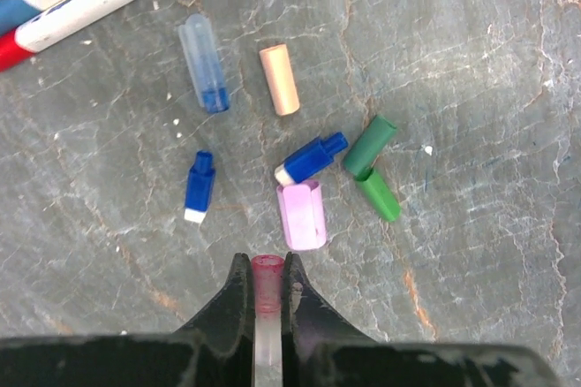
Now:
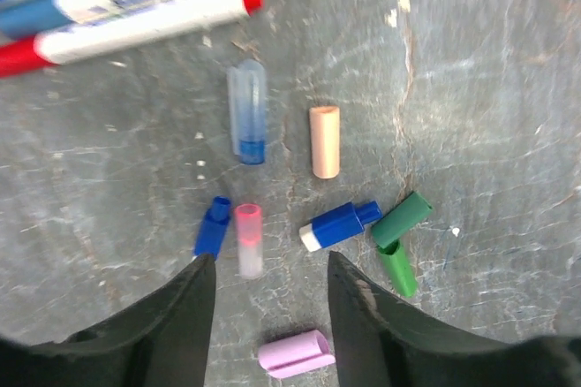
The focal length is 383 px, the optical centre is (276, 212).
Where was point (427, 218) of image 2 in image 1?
[397, 140]
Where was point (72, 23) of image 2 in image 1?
[41, 12]
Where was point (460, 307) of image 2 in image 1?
[451, 228]
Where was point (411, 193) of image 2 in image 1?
[375, 118]
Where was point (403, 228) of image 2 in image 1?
[371, 153]
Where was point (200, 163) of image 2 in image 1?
[176, 122]
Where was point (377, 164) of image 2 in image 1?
[336, 94]
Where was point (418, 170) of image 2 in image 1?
[377, 93]
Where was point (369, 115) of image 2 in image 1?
[317, 46]
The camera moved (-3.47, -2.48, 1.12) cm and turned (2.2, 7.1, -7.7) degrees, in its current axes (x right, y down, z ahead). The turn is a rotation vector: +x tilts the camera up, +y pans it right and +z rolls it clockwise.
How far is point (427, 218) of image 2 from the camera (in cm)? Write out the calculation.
Same point in image 1: (397, 140)
Lens distortion: small
With the camera's turn undone = (397, 140) rotated by (-2.2, -7.1, 7.7) degrees = (353, 170)
Shift in x = 353 − 427 = -74 px
Pixels from centre = 353 − 276 = 77 px
Depth = (focal length × move right − pixels from centre × move ahead) ÷ shift = (383 × (-3.47) − 77 × 1.12) ÷ (-74) = (-1329.01 − 86.24) ÷ (-74) = -1415.25 ÷ (-74) = 19.1 cm
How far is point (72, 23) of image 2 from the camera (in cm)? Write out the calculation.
Same point in image 1: (41, 12)
Lens distortion: small
With the camera's turn undone = (41, 12) rotated by (-2.2, -7.1, 7.7) degrees = (7, -20)
Shift in x = 7 − 72 = -65 px
Pixels from centre = 7 − 276 = -269 px
Depth = (focal length × move right − pixels from centre × move ahead) ÷ shift = (383 × (-3.47) − (-269) × 1.12) ÷ (-65) = (-1329.01 − (-301.28)) ÷ (-65) = -1027.73 ÷ (-65) = 15.8 cm
